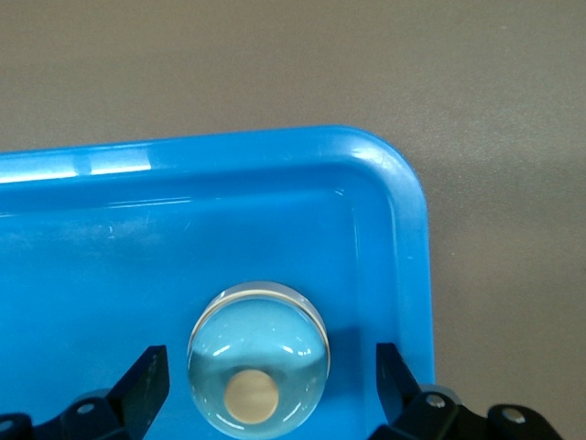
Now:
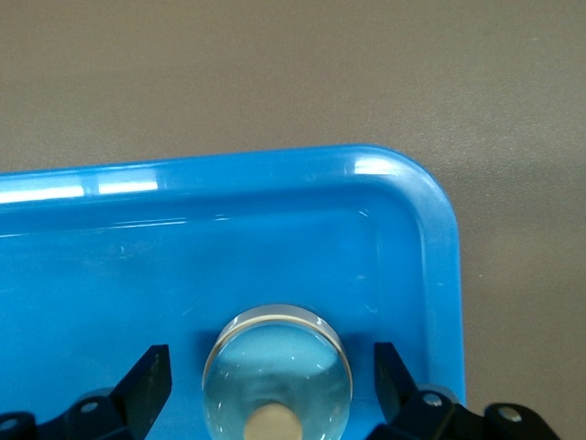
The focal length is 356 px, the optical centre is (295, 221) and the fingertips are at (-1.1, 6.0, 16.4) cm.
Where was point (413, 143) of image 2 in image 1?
[388, 127]
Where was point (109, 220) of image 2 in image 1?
[97, 200]
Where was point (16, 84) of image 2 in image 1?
[5, 69]
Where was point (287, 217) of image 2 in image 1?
[271, 198]
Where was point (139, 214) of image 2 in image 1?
[127, 195]
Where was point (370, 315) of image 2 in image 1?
[349, 294]
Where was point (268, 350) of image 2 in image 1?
[250, 322]
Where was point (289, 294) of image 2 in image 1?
[273, 273]
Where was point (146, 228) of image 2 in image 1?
[135, 209]
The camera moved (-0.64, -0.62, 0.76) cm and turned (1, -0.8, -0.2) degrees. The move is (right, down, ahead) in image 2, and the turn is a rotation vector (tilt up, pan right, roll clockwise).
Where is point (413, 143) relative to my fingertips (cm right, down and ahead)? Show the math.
Match in image 1: (388, 127)
Lens distortion: small
With the camera's turn undone = (388, 127) rotated by (-1, 0.8, 0.2) degrees = (393, 134)
Shift in x = 393 − 413 = -20 px
Pixels from centre = 393 − 295 = 98 px
Depth = (focal length × move right − pixels from centre × move ahead) ÷ shift = (356 × (-0.64) − 98 × 0.76) ÷ (-20) = (-227.84 − 74.48) ÷ (-20) = -302.32 ÷ (-20) = 15.1 cm
Right of the camera = (x − centre x) × depth ÷ focal length = (413 − 295) × 15.1 ÷ 356 = 5.0 cm
Down from the camera = (y − centre y) × depth ÷ focal length = (143 − 221) × 15.1 ÷ 356 = -3.3 cm
Offset = (right, down, depth) − fingertips = (5.0, -3.3, 15.1) − (-1.1, 6.0, 16.4) = (6.1, -9.3, -1.3) cm
Between the fingers? no
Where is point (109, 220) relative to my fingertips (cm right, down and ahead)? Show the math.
Match in image 1: (97, 200)
Lens distortion: small
With the camera's turn undone = (97, 200) rotated by (-1, 0.8, 0.2) degrees = (104, 206)
Shift in y = 206 − 220 = -14 px
Pixels from centre = 206 − 221 = -15 px
Depth = (focal length × move down − pixels from centre × move ahead) ÷ shift = (356 × (-0.62) − (-15) × 0.76) ÷ (-14) = (-220.72 − (-11.4)) ÷ (-14) = -209.32 ÷ (-14) = 15.0 cm
Right of the camera = (x − centre x) × depth ÷ focal length = (109 − 295) × 15.0 ÷ 356 = -7.8 cm
Down from the camera = (y − centre y) × depth ÷ focal length = (220 − 221) × 15.0 ÷ 356 = 0.0 cm
Offset = (right, down, depth) − fingertips = (-7.8, 0.0, 15.0) − (-1.1, 6.0, 16.4) = (-6.7, -6.0, -1.4) cm
Between the fingers? no
